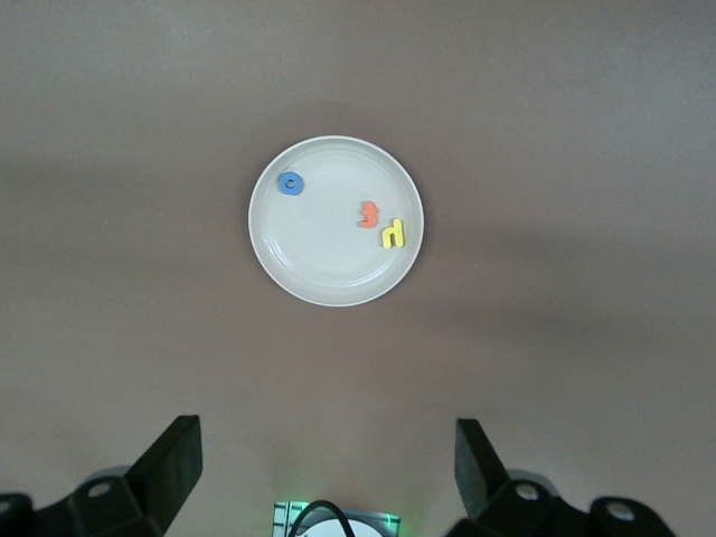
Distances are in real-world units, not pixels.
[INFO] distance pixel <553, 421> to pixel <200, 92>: 24.2 inches
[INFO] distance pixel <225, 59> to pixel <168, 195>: 6.6 inches
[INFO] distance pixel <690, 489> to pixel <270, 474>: 24.5 inches
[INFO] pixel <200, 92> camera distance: 18.6 inches
